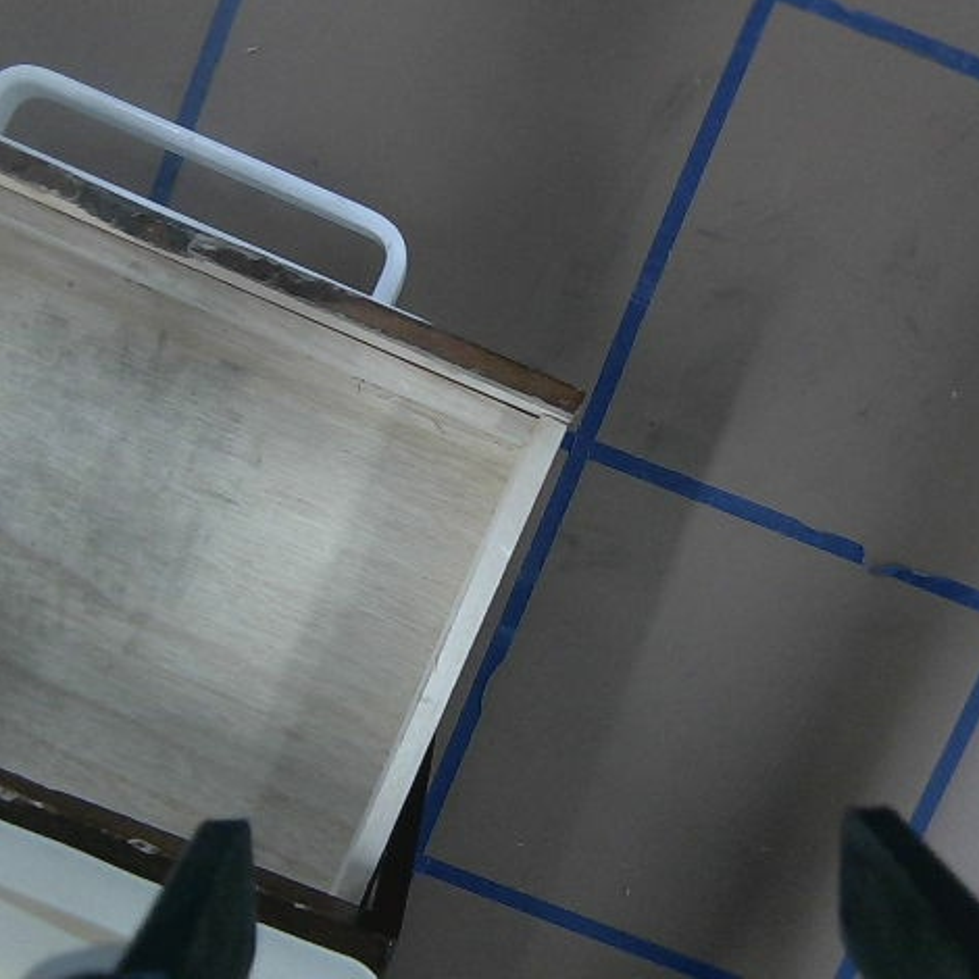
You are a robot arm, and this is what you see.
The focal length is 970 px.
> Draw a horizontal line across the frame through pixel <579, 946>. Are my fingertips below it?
no
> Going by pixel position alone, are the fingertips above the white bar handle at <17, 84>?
no
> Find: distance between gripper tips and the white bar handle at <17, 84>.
323 millimeters
